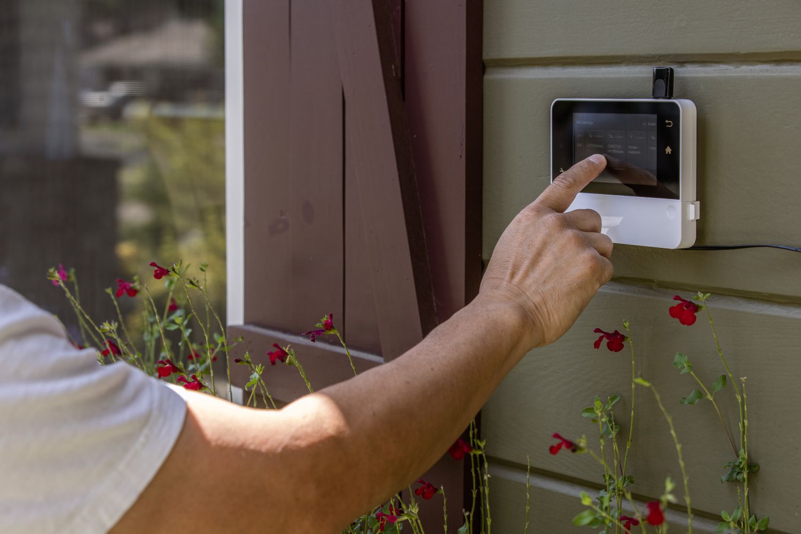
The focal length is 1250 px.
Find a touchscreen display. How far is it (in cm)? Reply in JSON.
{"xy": [621, 144], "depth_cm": 112.7}
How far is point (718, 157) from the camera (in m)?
1.110
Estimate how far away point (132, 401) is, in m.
0.866
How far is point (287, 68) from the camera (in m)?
1.413
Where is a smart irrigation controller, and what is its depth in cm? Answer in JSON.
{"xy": [633, 163], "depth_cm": 112.3}
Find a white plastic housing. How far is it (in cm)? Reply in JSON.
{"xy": [645, 209], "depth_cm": 112.6}
